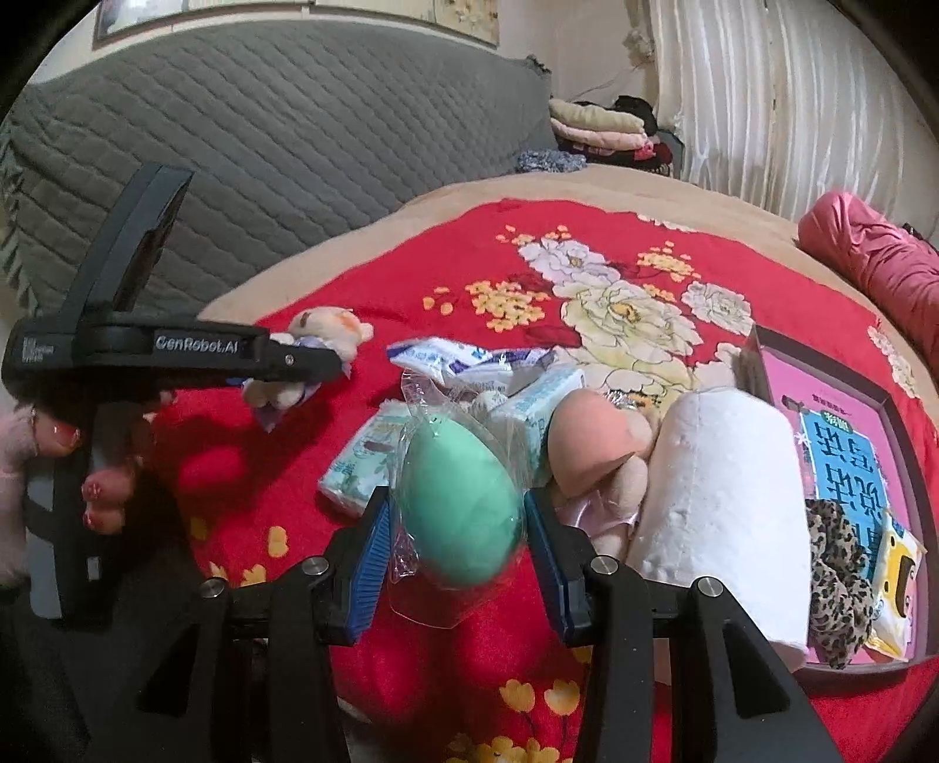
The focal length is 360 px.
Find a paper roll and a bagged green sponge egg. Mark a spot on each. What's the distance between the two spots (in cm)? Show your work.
Paper roll: pixel (725, 504), depth ~ 10.2 cm
Bagged green sponge egg: pixel (458, 499), depth ~ 9.9 cm
Gap in the image plane ~ 9.7 cm
Depth gap = 10.2 - 9.9 = 0.3 cm
Distance = sqrt(gap in the image plane**2 + depth gap**2) = sqrt(9.7**2 + 0.3**2) = 9.7 cm
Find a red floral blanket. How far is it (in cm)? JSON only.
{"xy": [650, 303], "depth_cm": 36.0}
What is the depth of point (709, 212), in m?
0.768
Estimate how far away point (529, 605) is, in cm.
15.0
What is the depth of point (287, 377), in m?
0.168
